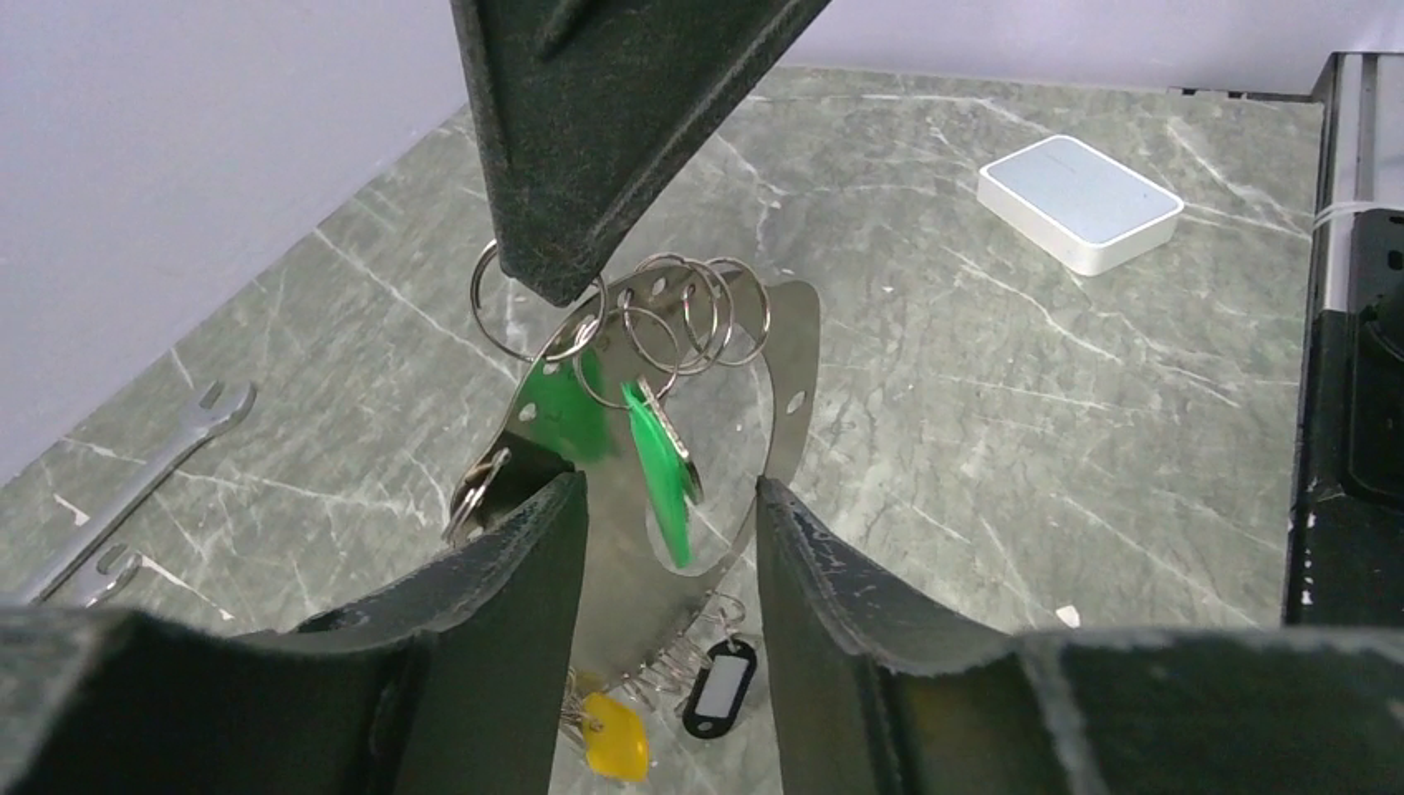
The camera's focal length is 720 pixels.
The small white container @ (1065,194) is the target; the vertical direction the green tag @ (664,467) needs to travel in the image is up.
From the camera's view, relative to the small white container @ (1065,194), the green tag is on the left.
In distance from the camera, the green tag compared with the small white container @ (1065,194) is closer.
